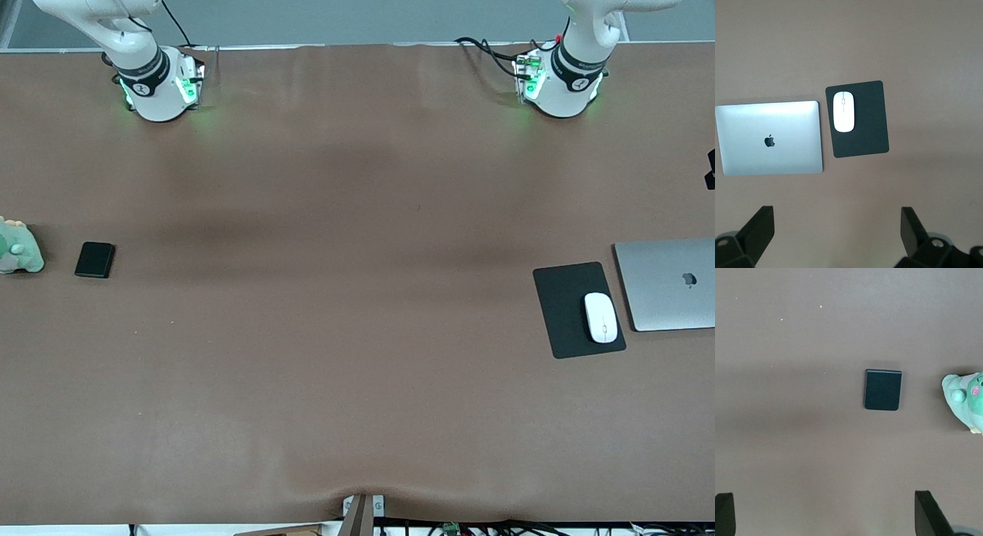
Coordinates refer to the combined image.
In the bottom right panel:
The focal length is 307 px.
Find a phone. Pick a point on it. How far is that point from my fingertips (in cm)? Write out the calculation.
Where the fingertips would meet: pixel (824, 497), depth ≈ 16.4 cm
Phone: pixel (883, 390), depth ≈ 63.3 cm
Forward = object depth − fingertip depth = 63.3 − 16.4 = 46.9 cm
Right of the fingertips ≈ 9.1 cm
Down from the fingertips ≈ -5.2 cm
Distance = √(forward² + right² + down²) = √(46.9² + 9.1² + (-5.2)²) = 48.1 cm
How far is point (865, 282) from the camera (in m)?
0.60
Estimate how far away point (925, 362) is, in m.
0.63
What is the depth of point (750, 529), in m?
0.72
